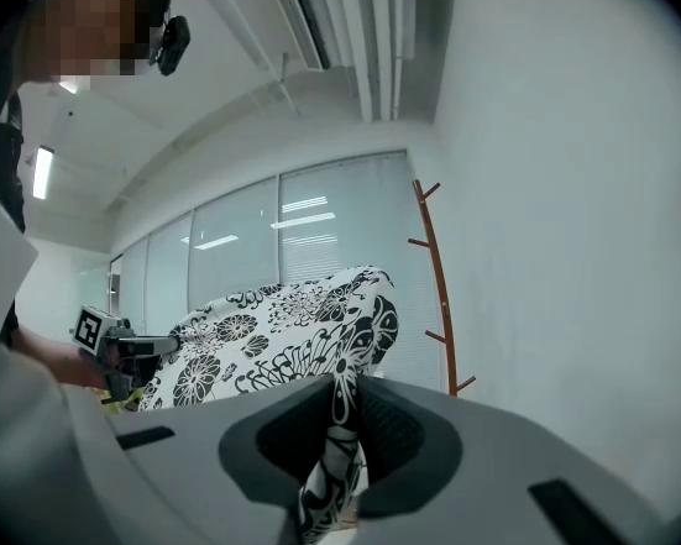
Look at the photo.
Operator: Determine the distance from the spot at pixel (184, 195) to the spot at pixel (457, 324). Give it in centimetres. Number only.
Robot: 272.2
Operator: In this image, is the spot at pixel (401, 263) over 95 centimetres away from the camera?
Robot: Yes.
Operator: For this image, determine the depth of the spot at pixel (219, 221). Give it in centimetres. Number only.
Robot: 147.4
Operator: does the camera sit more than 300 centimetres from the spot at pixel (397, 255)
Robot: No.
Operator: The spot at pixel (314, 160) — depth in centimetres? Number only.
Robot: 136.7
